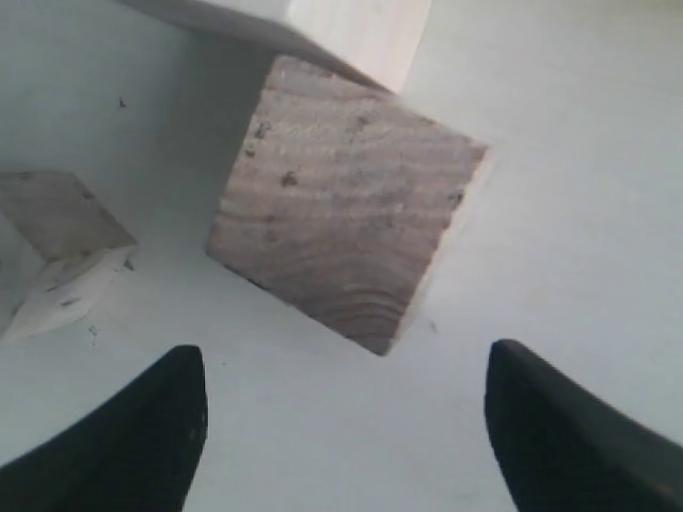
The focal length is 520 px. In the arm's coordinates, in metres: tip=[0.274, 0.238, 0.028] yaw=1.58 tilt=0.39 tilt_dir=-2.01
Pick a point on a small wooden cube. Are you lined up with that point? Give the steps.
Small wooden cube: at (347, 184)
Going straight down, the gripper lands at: (393, 317)
Gap right in the image: about -0.001 m
Gap up in the image: about 0.046 m
Image right, in the arm's axes = (cos(yaw), sin(yaw)) = (cos(1.58), sin(1.58)) = (-0.009, 1.000)
Image up, in the arm's axes = (-sin(yaw), cos(yaw)) = (-1.000, -0.009)
Move = gap right * image right + gap up * image up = -0.001 * (-0.009, 1.000) + 0.046 * (-1.000, -0.009) = (-0.046, -0.001) m
Target = tip + move = (0.274, 0.238) + (-0.046, -0.001) = (0.228, 0.237) m
Length of the move = sqrt((-0.046)^2 + (-0.001)^2) = 0.046 m
Lined up (within 0.02 m)? 0.046 >= 0.02, so no
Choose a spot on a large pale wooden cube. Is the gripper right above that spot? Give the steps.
Large pale wooden cube: at (366, 40)
Going straight down, the gripper lands at: (393, 317)
Gap right in the image: about 0.000 m
Gap up in the image: about 0.075 m
Image right, in the arm's axes = (cos(yaw), sin(yaw)) = (cos(1.58), sin(1.58)) = (-0.009, 1.000)
Image up, in the arm's axes = (-sin(yaw), cos(yaw)) = (-1.000, -0.009)
Move = gap right * image right + gap up * image up = 0.000 * (-0.009, 1.000) + 0.075 * (-1.000, -0.009) = (-0.075, -0.001) m
Target = tip + move = (0.274, 0.238) + (-0.075, -0.001) = (0.199, 0.237) m
Length of the move = sqrt((-0.075)^2 + (-0.001)^2) = 0.075 m
Lined up (within 0.02 m)? 0.075 >= 0.02, so no
